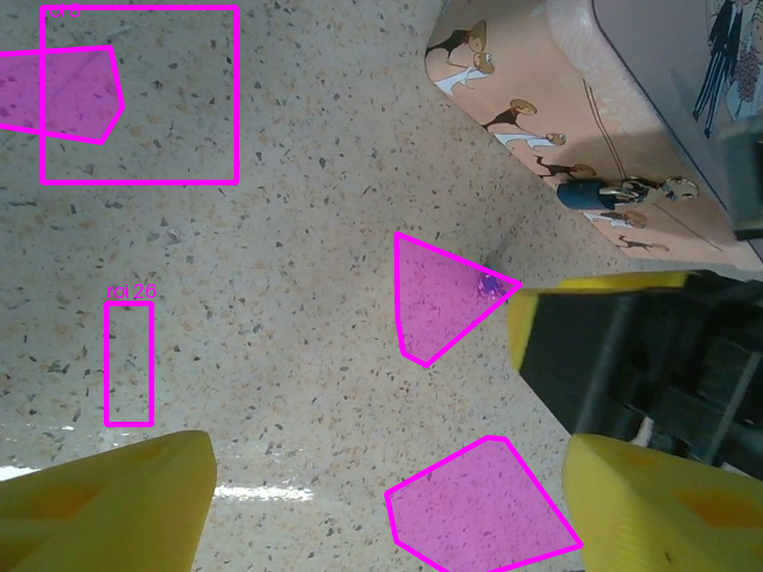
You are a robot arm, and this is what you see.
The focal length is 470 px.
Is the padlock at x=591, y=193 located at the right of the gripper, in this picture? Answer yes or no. Yes.
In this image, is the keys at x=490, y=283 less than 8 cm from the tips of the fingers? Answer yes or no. No.
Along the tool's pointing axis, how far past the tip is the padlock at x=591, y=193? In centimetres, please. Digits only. 18.3
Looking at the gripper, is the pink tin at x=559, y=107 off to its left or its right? right
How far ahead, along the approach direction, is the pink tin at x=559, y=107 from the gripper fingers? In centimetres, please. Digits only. 15.3
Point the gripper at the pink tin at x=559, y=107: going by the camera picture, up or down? up
